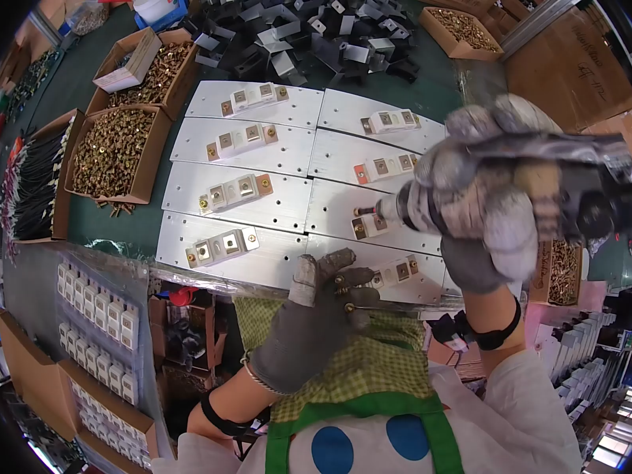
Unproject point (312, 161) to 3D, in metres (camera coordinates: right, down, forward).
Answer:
(-0.005, -0.092, 0.289)

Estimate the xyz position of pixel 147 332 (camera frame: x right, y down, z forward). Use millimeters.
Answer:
(-268, 150, 294)

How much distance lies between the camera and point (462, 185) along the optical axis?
93mm

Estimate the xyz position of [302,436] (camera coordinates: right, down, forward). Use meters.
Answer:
(-0.015, 0.187, 0.170)

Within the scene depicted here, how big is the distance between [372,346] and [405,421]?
0.127m

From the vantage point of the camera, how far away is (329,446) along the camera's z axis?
153 mm

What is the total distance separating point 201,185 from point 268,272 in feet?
0.456

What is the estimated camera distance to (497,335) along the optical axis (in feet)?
0.660

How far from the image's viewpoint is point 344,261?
0.805 feet

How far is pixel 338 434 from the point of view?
0.169 meters

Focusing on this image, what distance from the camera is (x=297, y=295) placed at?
19.2 cm

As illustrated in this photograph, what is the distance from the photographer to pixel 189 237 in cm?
27.0

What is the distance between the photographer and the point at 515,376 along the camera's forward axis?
0.536 feet

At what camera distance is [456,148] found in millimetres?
93

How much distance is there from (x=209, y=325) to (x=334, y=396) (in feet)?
1.980
